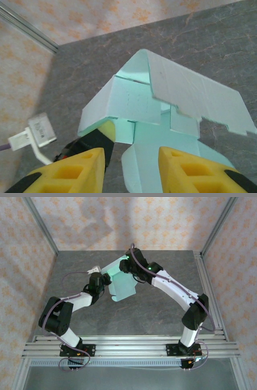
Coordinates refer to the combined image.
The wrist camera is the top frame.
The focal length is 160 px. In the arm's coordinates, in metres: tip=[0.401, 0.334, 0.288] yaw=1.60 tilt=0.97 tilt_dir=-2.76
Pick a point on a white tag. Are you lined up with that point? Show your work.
White tag: pixel (38, 134)
Spot straight below the gripper: (191, 163)
Offset right in the image ~ -0.150 m
Offset up in the image ~ 0.029 m
Image right, in the arm's axes = (cos(yaw), sin(yaw)) = (cos(1.60), sin(1.60)) = (-0.029, 1.000)
Image up, in the arm's axes = (-sin(yaw), cos(yaw)) = (-1.000, -0.029)
Move = offset right * image right + offset up * image up = -0.150 * (-0.029, 1.000) + 0.029 * (-1.000, -0.029) = (-0.025, -0.151) m
New position = tip + move = (0.401, 0.334) + (-0.025, -0.151) = (0.376, 0.183) m
Length of the move = sqrt((-0.025)**2 + (-0.151)**2) = 0.153 m
Lined up (within 0.02 m)? 0.153 >= 0.02, so no
